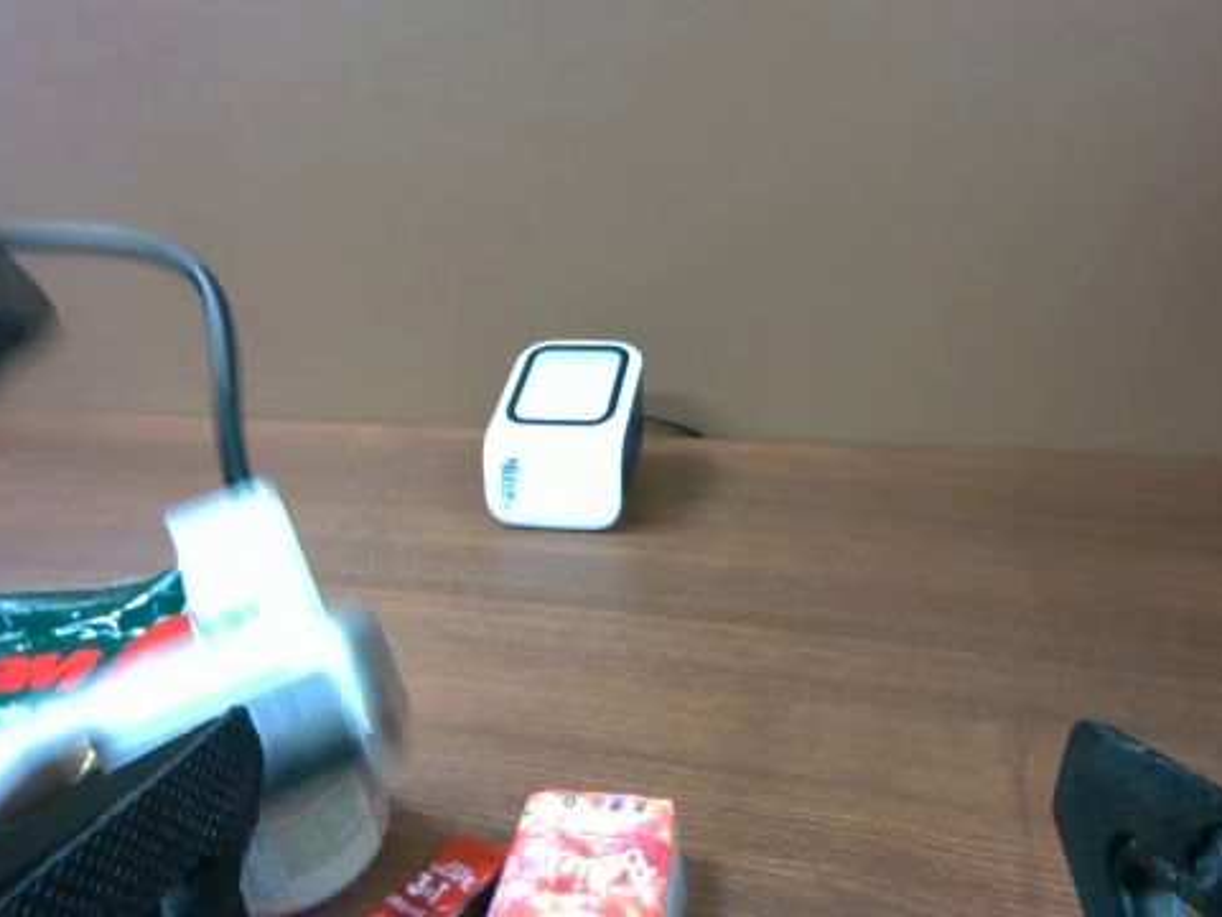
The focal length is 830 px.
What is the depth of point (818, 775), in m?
0.335
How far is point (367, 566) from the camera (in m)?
0.495
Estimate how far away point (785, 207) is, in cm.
56.0
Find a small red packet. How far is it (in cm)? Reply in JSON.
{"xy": [596, 864], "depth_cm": 26.9}
